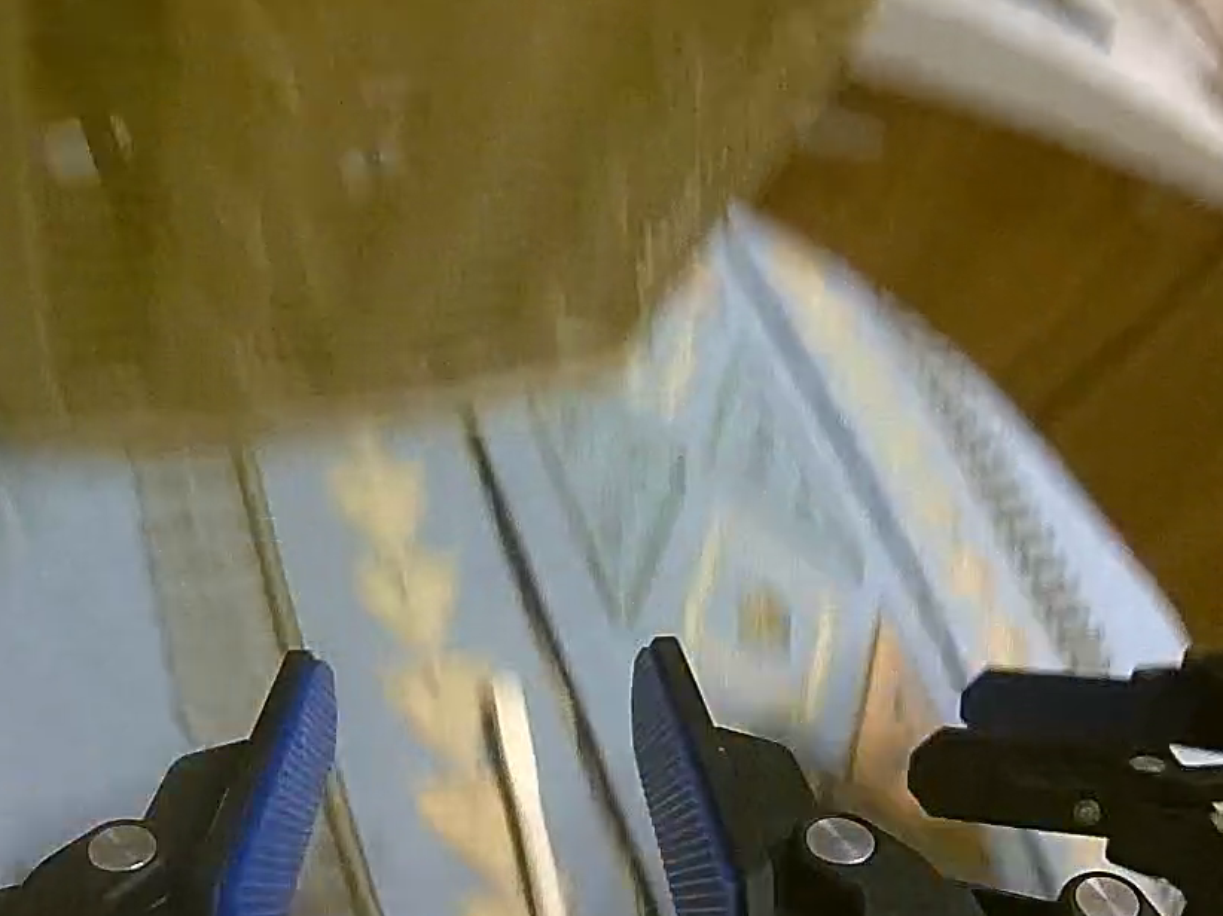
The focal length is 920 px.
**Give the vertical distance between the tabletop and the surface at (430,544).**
0.0 cm

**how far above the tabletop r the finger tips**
7.3 cm

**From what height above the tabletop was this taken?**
19.4 cm

